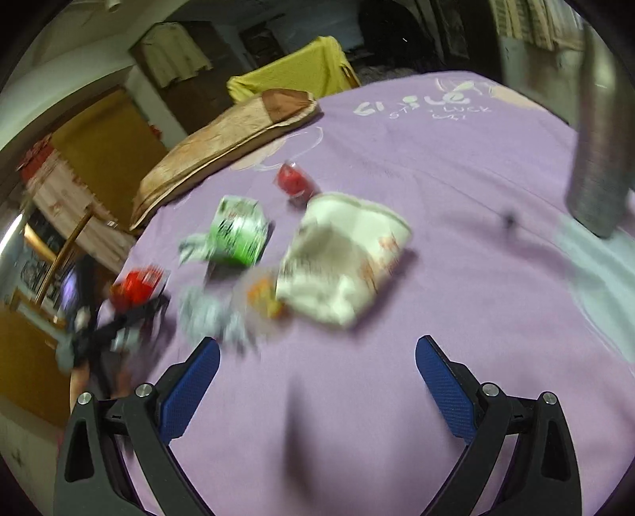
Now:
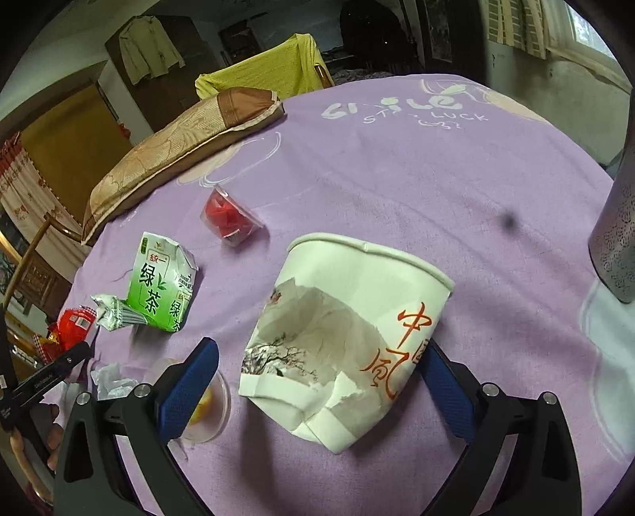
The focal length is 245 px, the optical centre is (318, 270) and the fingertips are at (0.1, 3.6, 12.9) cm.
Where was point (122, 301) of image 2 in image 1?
[209, 242]
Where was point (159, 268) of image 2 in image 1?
[237, 223]
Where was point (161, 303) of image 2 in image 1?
[239, 247]
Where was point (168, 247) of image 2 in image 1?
[245, 206]
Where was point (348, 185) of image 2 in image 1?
[380, 162]
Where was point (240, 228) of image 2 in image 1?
[304, 191]
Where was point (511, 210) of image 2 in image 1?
[501, 172]
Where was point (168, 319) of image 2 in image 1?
[246, 257]
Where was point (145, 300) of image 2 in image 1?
[223, 247]
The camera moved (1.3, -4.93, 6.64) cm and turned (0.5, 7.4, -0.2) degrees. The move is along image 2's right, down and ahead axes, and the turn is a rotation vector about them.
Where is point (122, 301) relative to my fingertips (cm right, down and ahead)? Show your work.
In image 1: (209, 242)
Lens distortion: too large to triangulate
Depth by eye ≈ 15.0 cm
Right of the camera ≈ -16.0 cm
Down from the camera ≈ 2.5 cm
Offset = (right, down, depth) − fingertips = (-16.0, 2.5, 15.0) − (0.1, 3.6, 12.9) = (-16.1, -1.1, 2.1) cm
Would closing now pinch that exact spot? no
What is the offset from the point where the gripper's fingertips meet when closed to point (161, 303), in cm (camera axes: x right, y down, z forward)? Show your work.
In image 1: (239, 247)
Lens distortion: too large to triangulate
Depth by eye ≈ 16.1 cm
Right of the camera ≈ -12.2 cm
Down from the camera ≈ 2.6 cm
Offset = (right, down, depth) − fingertips = (-12.2, 2.6, 16.1) − (0.1, 3.6, 12.9) = (-12.3, -1.0, 3.2) cm
Would closing now pinch that exact spot? no
